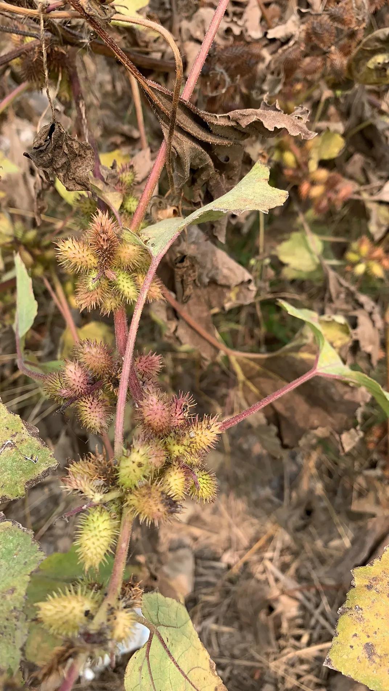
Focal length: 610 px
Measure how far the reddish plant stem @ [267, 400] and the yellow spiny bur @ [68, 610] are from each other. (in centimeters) roughly 13.4 cm
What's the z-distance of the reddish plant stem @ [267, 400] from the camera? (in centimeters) roughly 30.4 cm
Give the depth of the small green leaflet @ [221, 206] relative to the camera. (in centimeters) roughly 25.8 cm
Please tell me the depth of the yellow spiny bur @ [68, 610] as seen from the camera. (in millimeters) roughly 226 mm
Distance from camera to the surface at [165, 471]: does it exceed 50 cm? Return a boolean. false
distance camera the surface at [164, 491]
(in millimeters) roughly 249 mm
